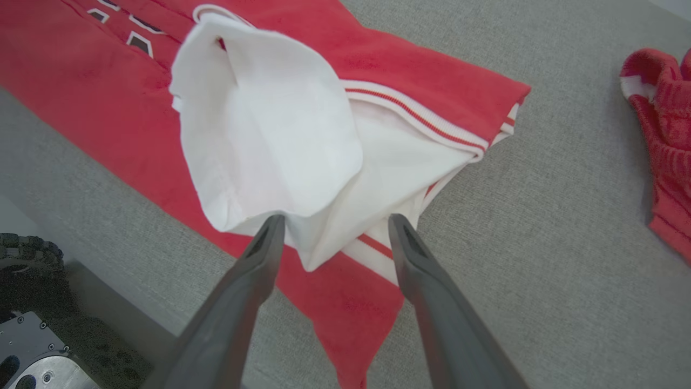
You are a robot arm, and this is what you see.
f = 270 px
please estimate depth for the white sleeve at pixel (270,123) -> 5 inches
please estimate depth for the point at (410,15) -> 7 inches
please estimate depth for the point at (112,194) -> 6 inches
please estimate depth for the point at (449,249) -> 6 inches
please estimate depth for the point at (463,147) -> 5 inches
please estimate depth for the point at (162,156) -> 6 inches
